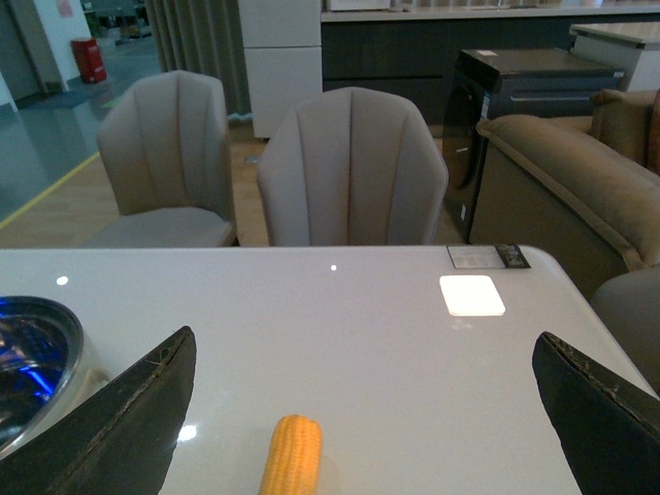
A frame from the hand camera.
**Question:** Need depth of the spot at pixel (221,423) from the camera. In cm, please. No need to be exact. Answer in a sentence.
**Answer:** That's 47 cm.

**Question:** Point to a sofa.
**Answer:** (562,186)

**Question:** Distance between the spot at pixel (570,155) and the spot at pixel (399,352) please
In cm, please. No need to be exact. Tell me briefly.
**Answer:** ~101 cm

